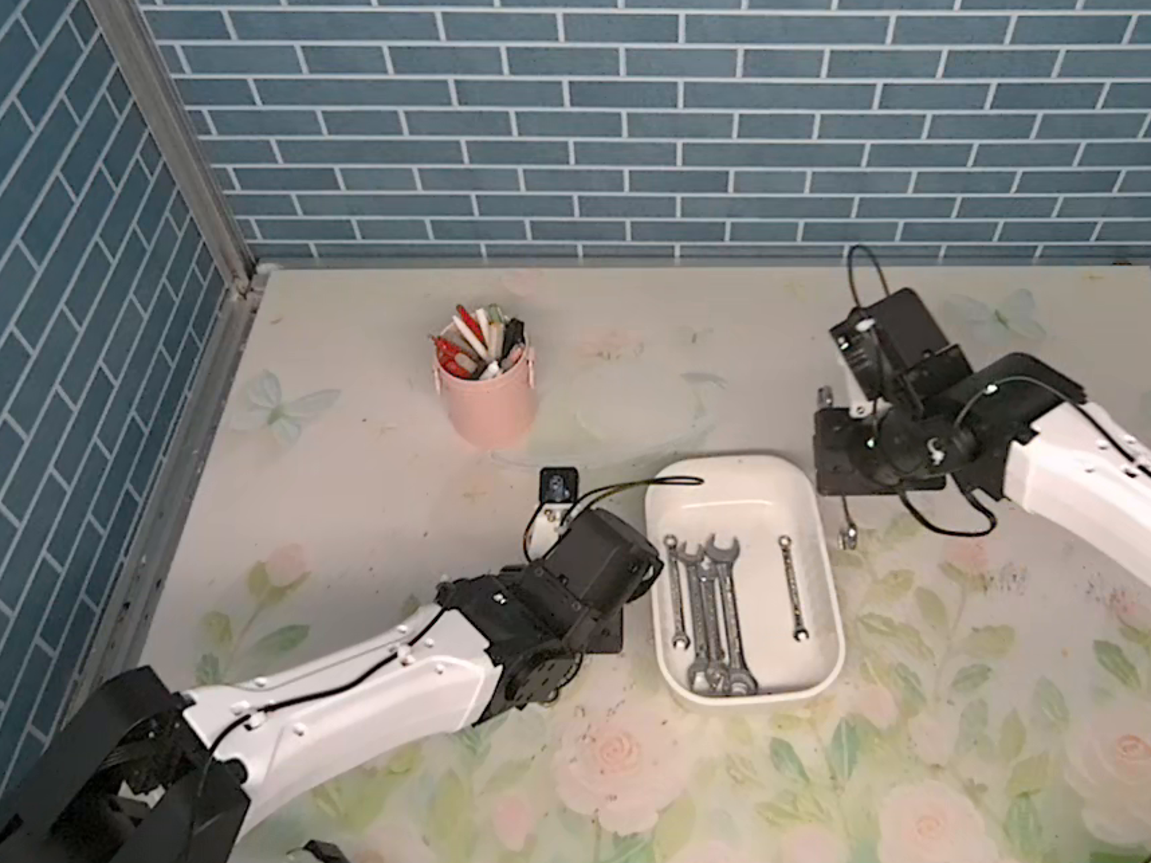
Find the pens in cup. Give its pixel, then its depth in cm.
(483, 341), 103.1 cm
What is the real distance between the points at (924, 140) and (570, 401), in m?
0.499
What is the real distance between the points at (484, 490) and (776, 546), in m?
0.306
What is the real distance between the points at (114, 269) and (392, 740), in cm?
68.2
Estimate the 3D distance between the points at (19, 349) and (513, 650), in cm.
56.1
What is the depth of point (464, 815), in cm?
82.6
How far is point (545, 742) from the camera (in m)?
0.865
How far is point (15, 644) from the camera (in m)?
0.842
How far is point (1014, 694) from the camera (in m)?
0.899
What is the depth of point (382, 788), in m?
0.841
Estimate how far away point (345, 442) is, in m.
1.071
